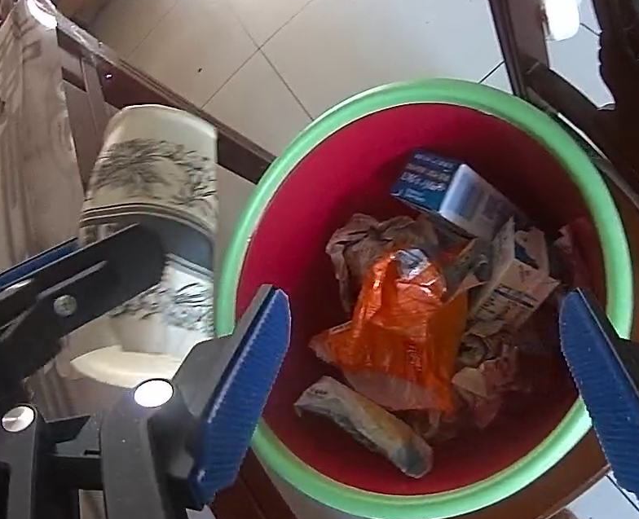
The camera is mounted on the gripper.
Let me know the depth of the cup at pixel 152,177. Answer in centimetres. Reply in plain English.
Depth: 16.2 cm.
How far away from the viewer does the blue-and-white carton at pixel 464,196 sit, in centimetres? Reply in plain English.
Roughly 32.0 cm.
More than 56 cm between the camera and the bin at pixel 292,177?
no
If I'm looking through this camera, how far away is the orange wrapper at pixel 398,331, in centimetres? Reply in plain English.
The camera is 31.9 cm from the orange wrapper at pixel 398,331.
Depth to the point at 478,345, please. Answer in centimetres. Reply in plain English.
The point at 478,345 sits about 31.9 cm away.
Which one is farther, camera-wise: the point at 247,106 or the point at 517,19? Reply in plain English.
The more distant is the point at 247,106.
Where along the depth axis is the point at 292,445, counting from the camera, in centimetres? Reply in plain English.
Its depth is about 28.3 cm.
